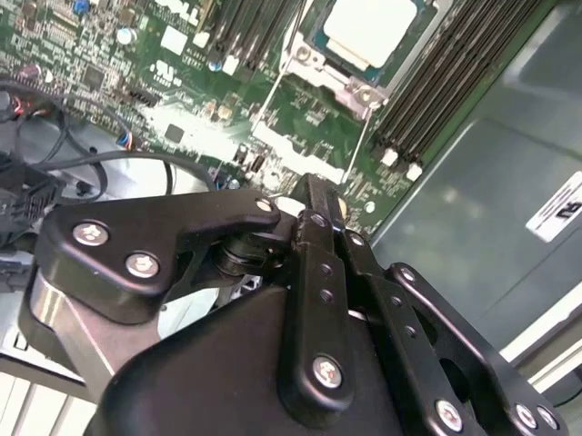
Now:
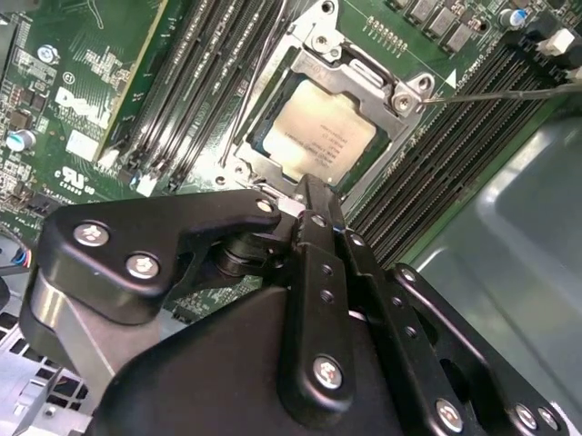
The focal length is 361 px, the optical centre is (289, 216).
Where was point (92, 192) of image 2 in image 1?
[179, 83]
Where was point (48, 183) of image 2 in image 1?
[144, 77]
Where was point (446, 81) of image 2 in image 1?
out of view
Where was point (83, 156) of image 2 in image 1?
[174, 51]
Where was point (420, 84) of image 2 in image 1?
out of view
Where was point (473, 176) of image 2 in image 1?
[498, 54]
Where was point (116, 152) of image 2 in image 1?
[207, 35]
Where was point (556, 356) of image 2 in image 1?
[577, 146]
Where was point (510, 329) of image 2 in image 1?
[538, 147]
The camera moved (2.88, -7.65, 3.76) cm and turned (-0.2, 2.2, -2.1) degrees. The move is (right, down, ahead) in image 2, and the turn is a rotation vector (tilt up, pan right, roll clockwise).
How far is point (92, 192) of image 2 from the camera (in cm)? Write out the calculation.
Same point in image 1: (179, 83)
Lens distortion: small
Corrected for the turn = (179, 83) rotated by (0.2, -2.2, 2.1) degrees = (169, 76)
Shift in y = 76 - 192 = -116 px
Pixels from centre = 76 - 216 = -140 px
Depth = (focal length · move down - pixels from centre · move ahead) / shift = (361 · (-7.65) - (-140) · 3.76) / (-116) = (-2761.65 - (-526.4)) / (-116) = -2235.25 / (-116) = 19.3 cm
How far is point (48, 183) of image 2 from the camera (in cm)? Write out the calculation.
Same point in image 1: (144, 77)
Lens distortion: small
Corrected for the turn = (144, 77) rotated by (0.2, -2.2, 2.1) degrees = (133, 68)
Shift in y = 68 - 183 = -115 px
Pixels from centre = 68 - 216 = -148 px
Depth = (focal length · move down - pixels from centre · move ahead) / shift = (361 · (-7.65) - (-148) · 3.76) / (-115) = (-2761.65 - (-556.48)) / (-115) = -2205.17 / (-115) = 19.2 cm
